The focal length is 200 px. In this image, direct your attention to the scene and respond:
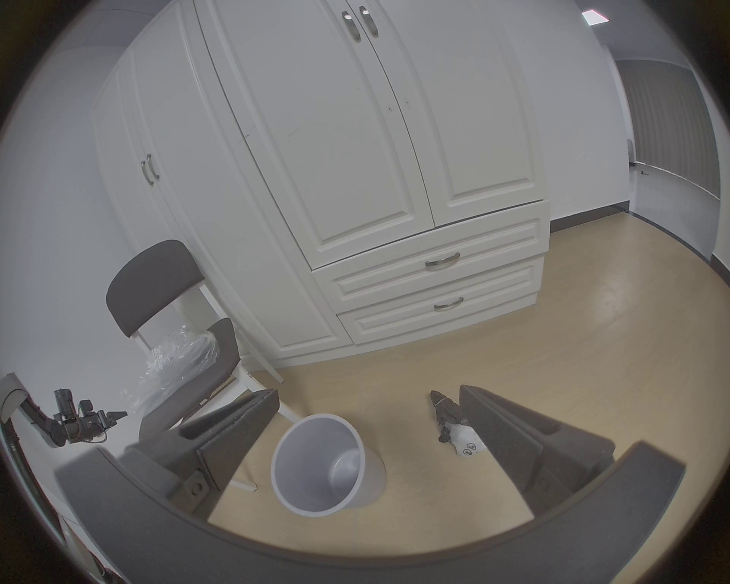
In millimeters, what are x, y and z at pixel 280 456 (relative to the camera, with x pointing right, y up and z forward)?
(-200, -385, 359)

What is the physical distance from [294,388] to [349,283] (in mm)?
575

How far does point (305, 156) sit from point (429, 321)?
26.64 inches

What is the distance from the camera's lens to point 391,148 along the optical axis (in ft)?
1.387

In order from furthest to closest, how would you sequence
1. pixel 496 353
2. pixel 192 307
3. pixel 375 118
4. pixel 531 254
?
pixel 192 307 > pixel 496 353 > pixel 531 254 > pixel 375 118

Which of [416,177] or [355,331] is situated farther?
[355,331]

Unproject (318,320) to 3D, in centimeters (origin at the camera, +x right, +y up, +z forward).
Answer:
(-17.7, -10.4, 73.7)

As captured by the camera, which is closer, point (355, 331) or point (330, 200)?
point (330, 200)

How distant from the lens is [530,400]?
430 mm

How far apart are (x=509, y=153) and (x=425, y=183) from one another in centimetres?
26.6

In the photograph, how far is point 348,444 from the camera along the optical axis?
477 mm

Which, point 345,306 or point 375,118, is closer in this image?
point 375,118

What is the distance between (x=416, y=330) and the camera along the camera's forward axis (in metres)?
0.767

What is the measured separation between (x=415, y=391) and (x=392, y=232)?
52.4 centimetres

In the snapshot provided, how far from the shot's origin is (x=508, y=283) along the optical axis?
2.034 ft

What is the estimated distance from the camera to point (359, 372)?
78.0 centimetres

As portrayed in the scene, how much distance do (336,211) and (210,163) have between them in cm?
42.0

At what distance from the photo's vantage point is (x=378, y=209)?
0.512 meters

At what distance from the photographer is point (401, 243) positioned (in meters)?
0.549

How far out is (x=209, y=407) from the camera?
355 millimetres

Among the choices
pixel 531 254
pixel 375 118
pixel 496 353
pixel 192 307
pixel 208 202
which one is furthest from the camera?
pixel 192 307

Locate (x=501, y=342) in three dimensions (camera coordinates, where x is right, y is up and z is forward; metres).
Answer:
(0.507, -0.183, 0.630)

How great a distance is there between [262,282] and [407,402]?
65.0cm
